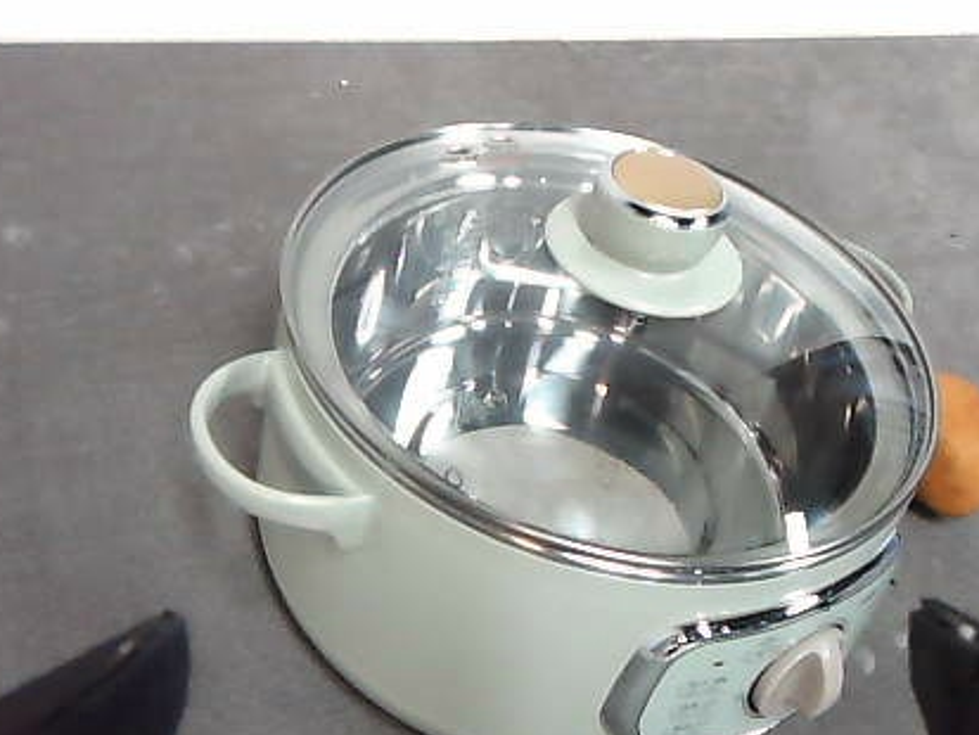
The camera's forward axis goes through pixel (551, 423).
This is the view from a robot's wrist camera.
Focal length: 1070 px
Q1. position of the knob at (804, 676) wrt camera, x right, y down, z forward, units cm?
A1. (8.2, 8.2, 34.9)

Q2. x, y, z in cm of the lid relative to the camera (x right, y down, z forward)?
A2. (5.3, -0.3, 48.9)

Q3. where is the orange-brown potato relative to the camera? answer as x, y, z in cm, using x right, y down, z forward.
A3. (20.4, 2.9, 53.4)

